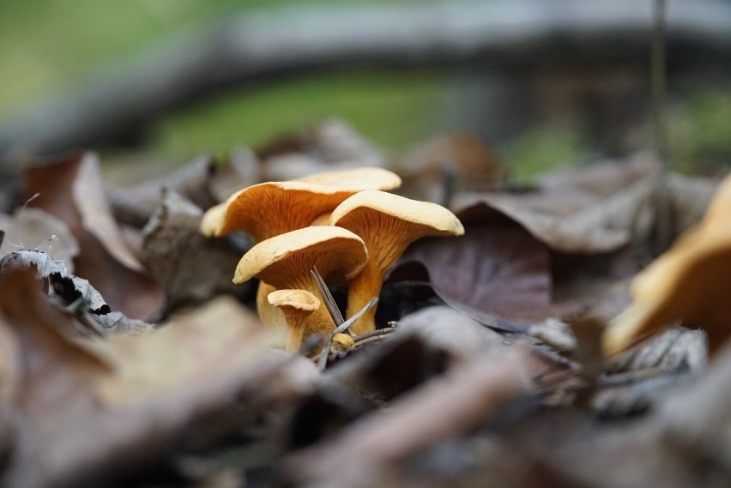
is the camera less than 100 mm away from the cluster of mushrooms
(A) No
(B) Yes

(A) No

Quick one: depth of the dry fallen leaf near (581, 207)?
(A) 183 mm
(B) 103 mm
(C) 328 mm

(C) 328 mm

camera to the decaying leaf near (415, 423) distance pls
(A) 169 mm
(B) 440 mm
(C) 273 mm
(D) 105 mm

(A) 169 mm

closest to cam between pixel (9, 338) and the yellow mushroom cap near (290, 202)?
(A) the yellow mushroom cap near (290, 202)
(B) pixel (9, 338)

(B) pixel (9, 338)

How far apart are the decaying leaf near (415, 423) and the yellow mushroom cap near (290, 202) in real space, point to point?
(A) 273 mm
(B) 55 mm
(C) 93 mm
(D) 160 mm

(C) 93 mm

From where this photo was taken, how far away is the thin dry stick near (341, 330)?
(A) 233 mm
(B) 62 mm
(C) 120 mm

(A) 233 mm

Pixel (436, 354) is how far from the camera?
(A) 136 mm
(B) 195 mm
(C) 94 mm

(B) 195 mm

